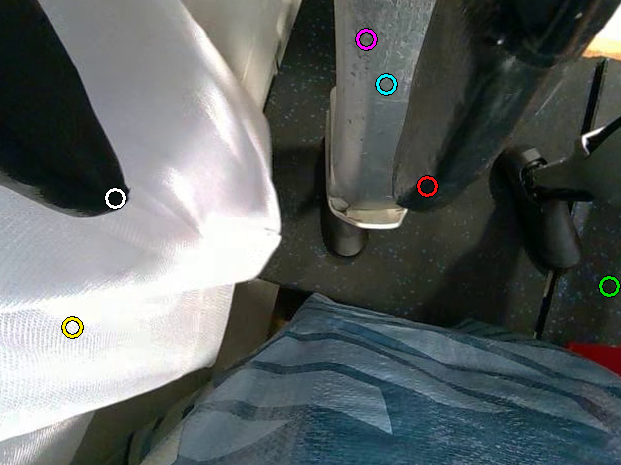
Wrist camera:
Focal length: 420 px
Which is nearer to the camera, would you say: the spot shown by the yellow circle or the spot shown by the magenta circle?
The spot shown by the magenta circle
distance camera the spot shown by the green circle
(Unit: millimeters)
Approx. 591mm
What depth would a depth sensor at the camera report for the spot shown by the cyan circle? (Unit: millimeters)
Approx. 130mm
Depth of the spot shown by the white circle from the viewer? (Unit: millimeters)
Approx. 100mm
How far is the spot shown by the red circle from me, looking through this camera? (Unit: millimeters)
Approx. 80mm
